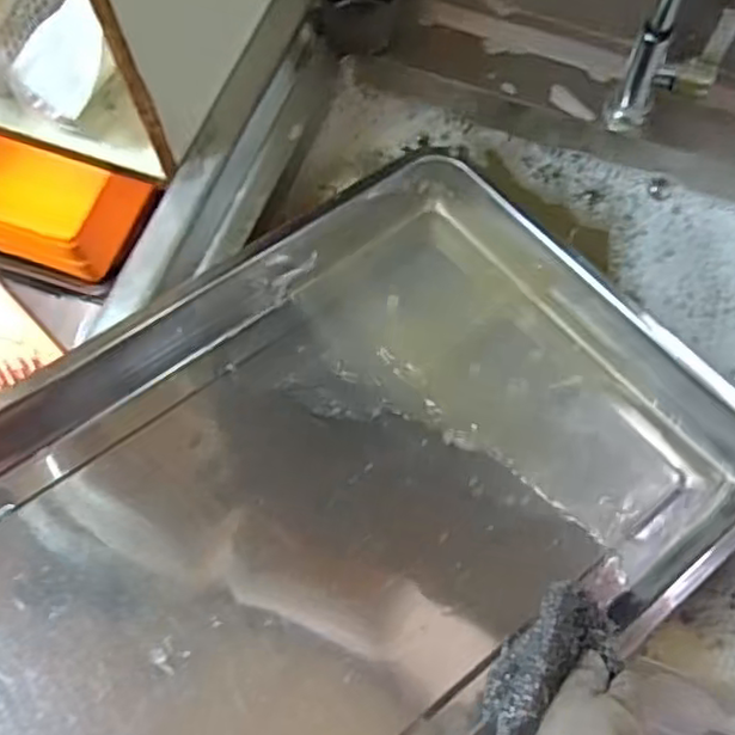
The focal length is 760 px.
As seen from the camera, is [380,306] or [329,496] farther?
[380,306]

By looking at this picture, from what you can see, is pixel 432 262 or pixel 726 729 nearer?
pixel 726 729

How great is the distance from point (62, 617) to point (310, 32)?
1.722 ft

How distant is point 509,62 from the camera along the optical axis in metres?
0.715

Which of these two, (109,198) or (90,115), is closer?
(90,115)

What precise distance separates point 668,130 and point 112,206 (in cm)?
56.2

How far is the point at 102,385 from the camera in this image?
0.569 m

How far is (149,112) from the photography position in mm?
611

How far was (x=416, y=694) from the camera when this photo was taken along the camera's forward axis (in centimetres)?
46.5

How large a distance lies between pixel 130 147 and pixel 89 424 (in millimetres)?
264

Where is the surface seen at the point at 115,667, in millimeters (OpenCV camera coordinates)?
(-163, 196, 475)

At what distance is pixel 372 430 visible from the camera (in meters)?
0.571

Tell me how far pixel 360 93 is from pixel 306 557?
1.418 ft

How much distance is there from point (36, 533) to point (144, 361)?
0.146 meters

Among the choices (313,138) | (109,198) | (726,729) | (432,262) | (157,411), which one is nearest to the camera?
(726,729)

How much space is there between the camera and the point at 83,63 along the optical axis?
67.5 centimetres

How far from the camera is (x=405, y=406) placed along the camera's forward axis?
57.8 centimetres

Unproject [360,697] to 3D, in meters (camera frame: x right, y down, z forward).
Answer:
(-0.005, 0.213, 0.463)

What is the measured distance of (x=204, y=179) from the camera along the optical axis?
0.663 m

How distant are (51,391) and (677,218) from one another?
53.1 centimetres

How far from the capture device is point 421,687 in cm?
46.7

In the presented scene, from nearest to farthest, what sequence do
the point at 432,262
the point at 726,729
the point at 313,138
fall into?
1. the point at 726,729
2. the point at 432,262
3. the point at 313,138

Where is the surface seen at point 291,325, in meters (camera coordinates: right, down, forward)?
(-0.059, -0.028, 0.616)
